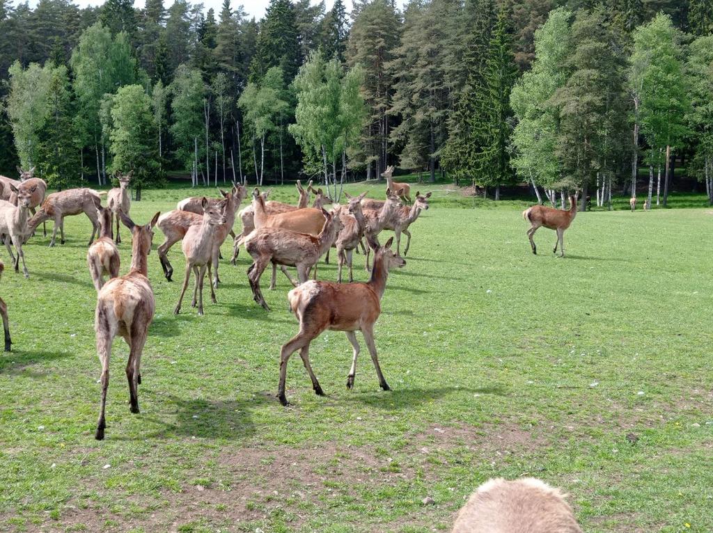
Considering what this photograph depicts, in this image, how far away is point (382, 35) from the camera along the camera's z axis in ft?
248

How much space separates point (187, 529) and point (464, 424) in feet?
11.2

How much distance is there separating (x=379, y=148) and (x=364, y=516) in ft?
232

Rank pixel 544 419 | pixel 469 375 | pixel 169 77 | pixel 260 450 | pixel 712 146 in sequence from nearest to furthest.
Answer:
pixel 260 450 → pixel 544 419 → pixel 469 375 → pixel 712 146 → pixel 169 77

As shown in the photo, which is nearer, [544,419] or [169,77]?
[544,419]

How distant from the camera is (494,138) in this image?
58688 mm

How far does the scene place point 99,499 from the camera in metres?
5.66

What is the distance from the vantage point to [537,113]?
174 feet

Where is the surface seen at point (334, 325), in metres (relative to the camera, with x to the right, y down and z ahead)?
(-0.26, 0.70, 8.38)

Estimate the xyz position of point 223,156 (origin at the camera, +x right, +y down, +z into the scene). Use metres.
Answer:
(-13.65, -11.28, 73.06)

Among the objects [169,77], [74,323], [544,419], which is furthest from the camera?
[169,77]

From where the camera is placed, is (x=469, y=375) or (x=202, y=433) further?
(x=469, y=375)

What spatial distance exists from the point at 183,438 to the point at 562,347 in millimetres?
6543

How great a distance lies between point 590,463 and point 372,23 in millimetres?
75034

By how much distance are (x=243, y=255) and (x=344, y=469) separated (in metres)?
13.6

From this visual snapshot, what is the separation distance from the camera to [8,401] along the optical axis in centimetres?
782

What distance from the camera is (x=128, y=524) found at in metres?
5.30

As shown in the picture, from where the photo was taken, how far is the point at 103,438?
22.5 ft

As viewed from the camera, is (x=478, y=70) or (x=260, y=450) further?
(x=478, y=70)

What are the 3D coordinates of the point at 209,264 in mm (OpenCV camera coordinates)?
(-2714, -45, 13148)

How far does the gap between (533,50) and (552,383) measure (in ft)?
219

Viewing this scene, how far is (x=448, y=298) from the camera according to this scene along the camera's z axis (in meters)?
14.8

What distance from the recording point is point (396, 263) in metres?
10.9
